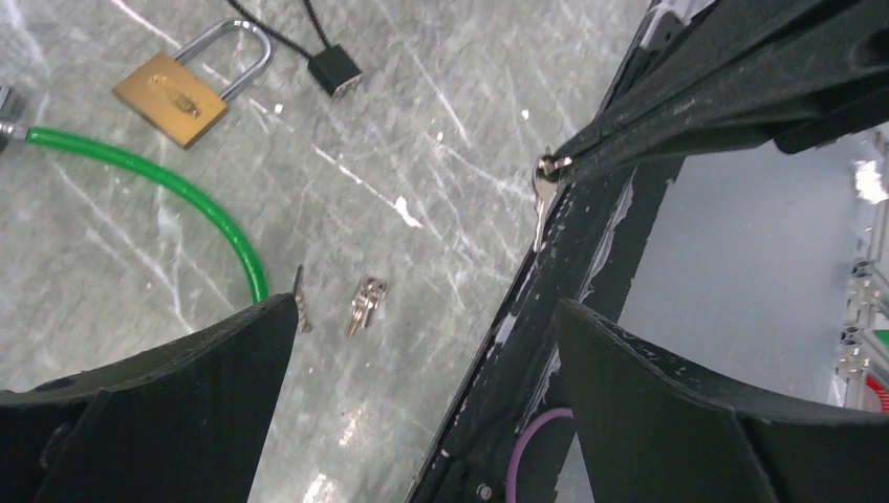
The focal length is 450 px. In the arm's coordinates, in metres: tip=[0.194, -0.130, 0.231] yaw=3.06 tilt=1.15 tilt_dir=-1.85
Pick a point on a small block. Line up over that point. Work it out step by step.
Small block: at (335, 71)
Going straight down, the gripper lands at: (320, 333)
Gap right in the picture ≈ -0.006 m (measured parallel to the ground, though from here the point appears right of the landing spot)
Gap up in the picture ≈ 0.210 m
Picture right, in the arm's axes = (cos(yaw), sin(yaw)) = (cos(3.06), sin(3.06)) = (-0.997, 0.082)
Picture up, in the arm's axes = (-sin(yaw), cos(yaw)) = (-0.082, -0.997)
Move = gap right * picture right + gap up * picture up = -0.006 * (-0.997, 0.082) + 0.210 * (-0.082, -0.997) = (-0.011, -0.210) m
New position = tip + move = (0.194, -0.130) + (-0.011, -0.210) = (0.183, -0.340) m
Distance to move = sqrt((-0.011)^2 + (-0.210)^2) = 0.210 m
Already lined up (within 0.02 m)? 0.210 >= 0.02, so no
